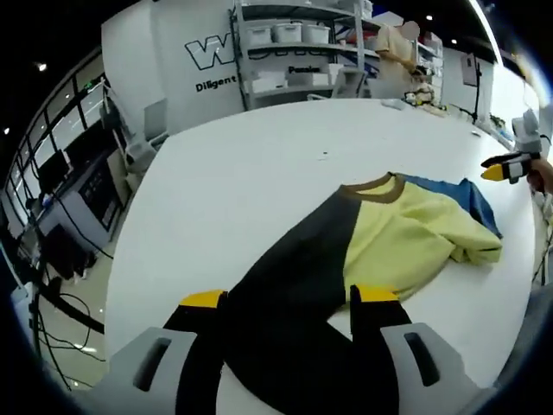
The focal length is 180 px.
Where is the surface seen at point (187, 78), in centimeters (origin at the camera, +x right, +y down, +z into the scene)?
(-114.9, -159.8, 163.5)

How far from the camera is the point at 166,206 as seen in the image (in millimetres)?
320

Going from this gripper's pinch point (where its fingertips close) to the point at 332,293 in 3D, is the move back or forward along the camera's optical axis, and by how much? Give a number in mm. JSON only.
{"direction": "forward", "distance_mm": 38}

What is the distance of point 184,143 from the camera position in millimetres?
587

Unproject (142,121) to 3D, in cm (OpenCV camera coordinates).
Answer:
(-156.8, -97.2, 146.1)

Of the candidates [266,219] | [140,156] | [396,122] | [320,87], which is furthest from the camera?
[320,87]

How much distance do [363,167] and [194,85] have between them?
2359 mm

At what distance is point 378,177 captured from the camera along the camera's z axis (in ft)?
1.034

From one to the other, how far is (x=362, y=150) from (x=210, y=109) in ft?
7.385

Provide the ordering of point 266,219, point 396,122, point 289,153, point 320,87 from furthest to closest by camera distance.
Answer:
1. point 320,87
2. point 396,122
3. point 289,153
4. point 266,219

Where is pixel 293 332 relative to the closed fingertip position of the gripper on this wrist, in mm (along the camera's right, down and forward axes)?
(14, 65, 16)

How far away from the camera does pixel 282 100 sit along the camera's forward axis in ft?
6.677

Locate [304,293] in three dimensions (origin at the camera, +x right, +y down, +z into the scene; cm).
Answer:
(2.4, 8.5, 16.7)

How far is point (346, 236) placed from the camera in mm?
221

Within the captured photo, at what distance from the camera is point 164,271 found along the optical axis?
21.2 centimetres

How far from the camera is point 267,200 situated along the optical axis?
299 millimetres

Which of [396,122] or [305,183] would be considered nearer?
[305,183]

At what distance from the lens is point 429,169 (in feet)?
1.075

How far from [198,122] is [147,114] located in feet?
2.471

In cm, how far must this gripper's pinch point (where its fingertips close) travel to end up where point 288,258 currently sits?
6.3

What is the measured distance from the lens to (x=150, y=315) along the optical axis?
16.1cm

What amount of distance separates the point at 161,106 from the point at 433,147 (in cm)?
205.6

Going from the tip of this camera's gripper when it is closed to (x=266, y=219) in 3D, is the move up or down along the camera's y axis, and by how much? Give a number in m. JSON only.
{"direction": "up", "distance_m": 0.033}

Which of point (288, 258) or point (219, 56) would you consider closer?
point (288, 258)

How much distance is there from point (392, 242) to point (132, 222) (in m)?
0.456

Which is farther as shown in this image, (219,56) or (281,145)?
(219,56)

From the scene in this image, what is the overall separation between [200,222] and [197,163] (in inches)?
9.00
